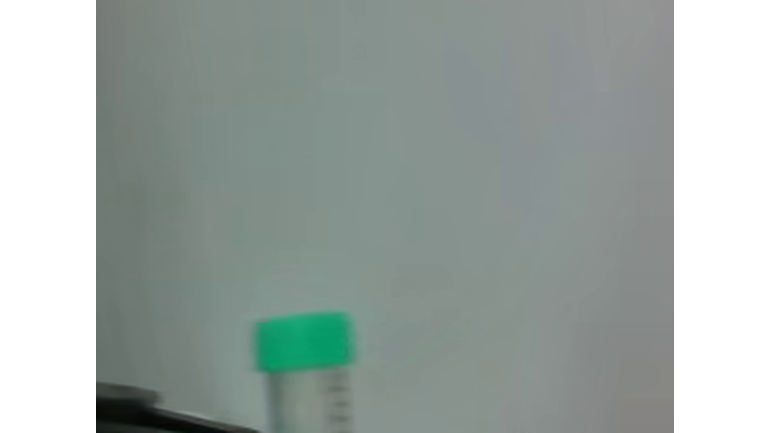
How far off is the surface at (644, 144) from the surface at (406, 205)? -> 13.0 centimetres
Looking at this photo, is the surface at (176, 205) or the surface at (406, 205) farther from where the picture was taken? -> the surface at (176, 205)
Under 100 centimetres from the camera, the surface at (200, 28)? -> yes
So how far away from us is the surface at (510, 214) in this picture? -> 47.3 centimetres
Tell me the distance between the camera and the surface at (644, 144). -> 42.3 centimetres
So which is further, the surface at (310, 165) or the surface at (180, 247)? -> the surface at (180, 247)
